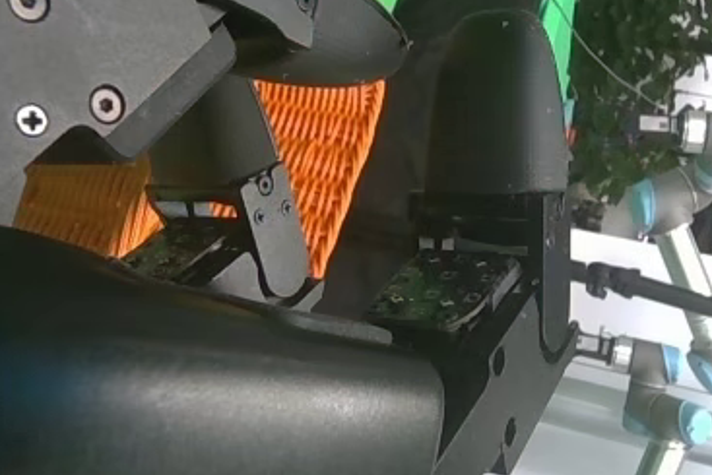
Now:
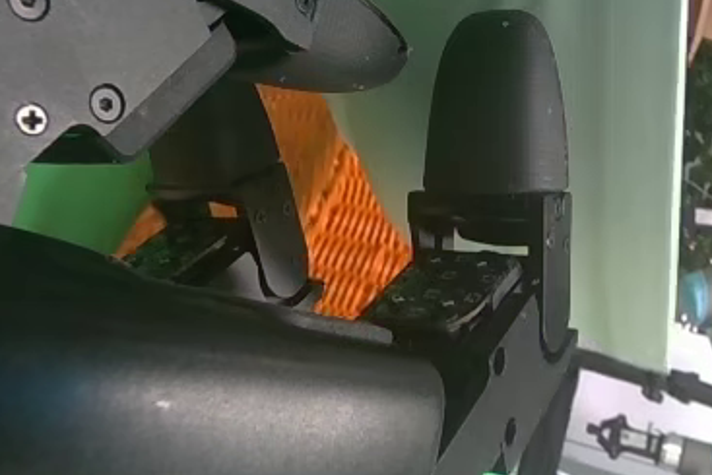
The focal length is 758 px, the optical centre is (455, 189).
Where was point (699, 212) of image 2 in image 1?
[643, 118]
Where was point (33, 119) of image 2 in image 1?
on the gripper
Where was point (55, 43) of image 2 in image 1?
on the gripper
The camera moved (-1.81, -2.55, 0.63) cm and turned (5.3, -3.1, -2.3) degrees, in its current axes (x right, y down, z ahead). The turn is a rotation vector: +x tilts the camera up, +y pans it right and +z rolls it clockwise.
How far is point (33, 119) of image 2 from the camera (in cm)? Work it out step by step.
Same point in image 1: it moves with the camera, so can't triangulate
Estimated depth ≈ 7.1 cm
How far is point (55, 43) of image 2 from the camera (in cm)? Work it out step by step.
Same point in image 1: it moves with the camera, so can't triangulate
Estimated depth ≈ 7.2 cm
